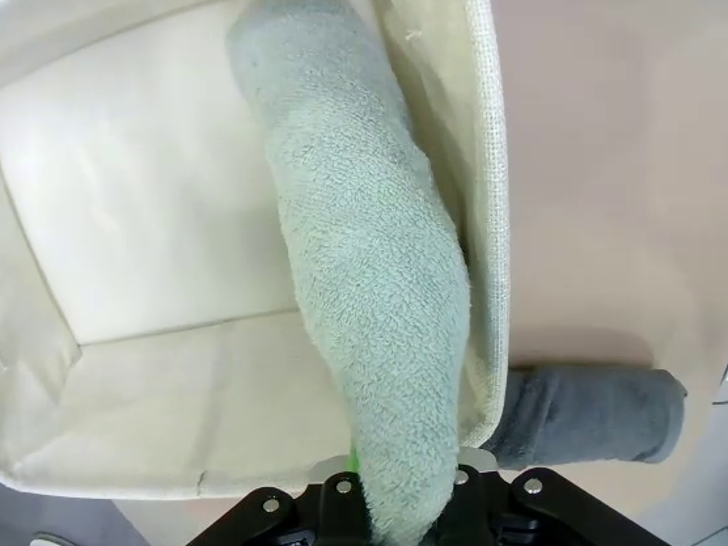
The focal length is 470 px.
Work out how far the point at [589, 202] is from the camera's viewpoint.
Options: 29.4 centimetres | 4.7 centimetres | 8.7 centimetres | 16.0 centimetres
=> 29.4 centimetres
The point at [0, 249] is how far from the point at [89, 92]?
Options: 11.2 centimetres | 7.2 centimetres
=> 11.2 centimetres
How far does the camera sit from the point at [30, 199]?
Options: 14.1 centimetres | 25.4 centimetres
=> 25.4 centimetres
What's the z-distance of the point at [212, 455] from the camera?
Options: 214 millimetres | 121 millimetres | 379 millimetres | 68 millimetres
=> 214 millimetres
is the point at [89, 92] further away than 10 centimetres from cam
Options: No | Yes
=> Yes
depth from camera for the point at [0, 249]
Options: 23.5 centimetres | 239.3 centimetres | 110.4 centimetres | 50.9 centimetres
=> 23.5 centimetres
